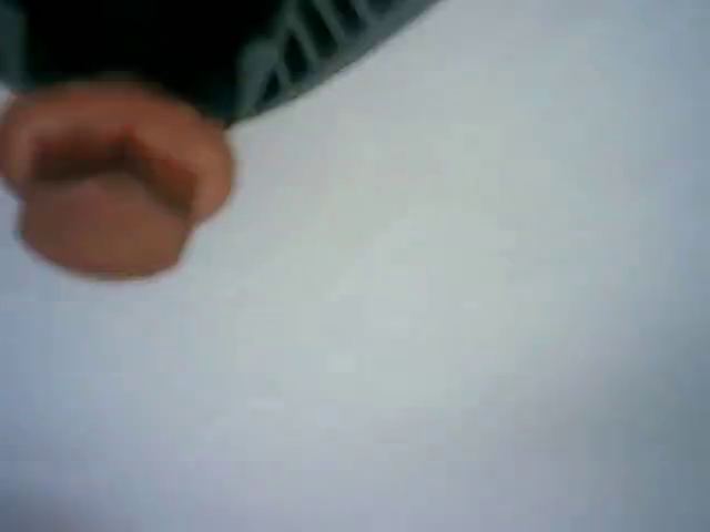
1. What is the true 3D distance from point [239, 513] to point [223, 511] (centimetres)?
It's about 0.7 cm.
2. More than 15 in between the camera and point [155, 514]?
no
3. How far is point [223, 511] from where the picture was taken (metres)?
0.204 m from the camera.
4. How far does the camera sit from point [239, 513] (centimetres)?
20.3 cm from the camera.
